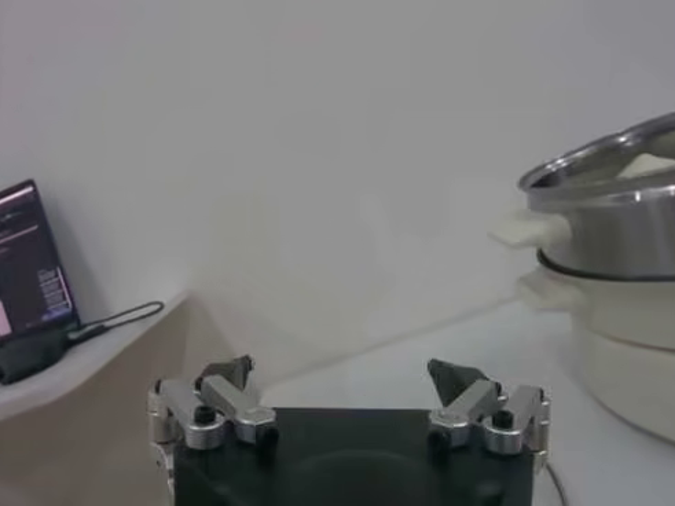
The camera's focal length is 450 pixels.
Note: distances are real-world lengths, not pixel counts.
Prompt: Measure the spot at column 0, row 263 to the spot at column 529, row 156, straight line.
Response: 88.0 cm

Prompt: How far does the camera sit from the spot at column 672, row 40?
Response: 64.6 cm

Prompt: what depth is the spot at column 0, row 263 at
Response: 74.5 cm

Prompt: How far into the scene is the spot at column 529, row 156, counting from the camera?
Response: 68.8 cm

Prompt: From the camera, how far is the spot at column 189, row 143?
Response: 71.9 cm

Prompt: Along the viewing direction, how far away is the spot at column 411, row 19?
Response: 66.5 cm

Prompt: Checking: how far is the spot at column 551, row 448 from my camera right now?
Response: 40.8 cm

